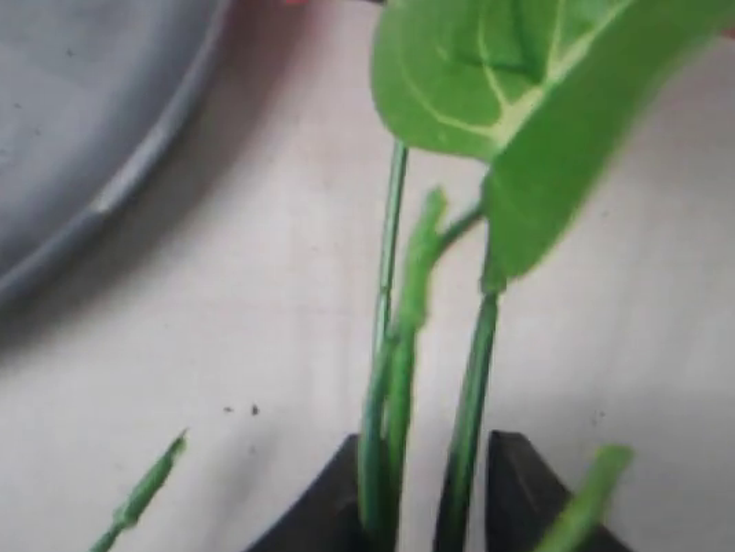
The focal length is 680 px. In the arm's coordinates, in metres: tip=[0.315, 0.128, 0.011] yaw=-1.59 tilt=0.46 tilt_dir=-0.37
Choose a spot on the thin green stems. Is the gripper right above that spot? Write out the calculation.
Thin green stems: at (461, 415)
Going straight down, the gripper lands at: (407, 453)
Error right in the picture ~ 0.012 m
Error up in the picture ~ 0.009 m
Picture right, in the arm's axes = (cos(yaw), sin(yaw)) = (cos(-1.59), sin(-1.59)) = (-0.019, -1.000)
Picture up, in the arm's axes = (-sin(yaw), cos(yaw)) = (1.000, -0.019)
Move = error right * picture right + error up * picture up = 0.012 * (-0.019, -1.000) + 0.009 * (1.000, -0.019) = (0.009, -0.012) m
New position = tip + move = (0.315, 0.128) + (0.009, -0.012) = (0.324, 0.116) m
Length of the move = sqrt(0.009**2 + (-0.012)**2) = 0.015 m
Lined up (within 0.02 m)? 0.015 < 0.02, so yes
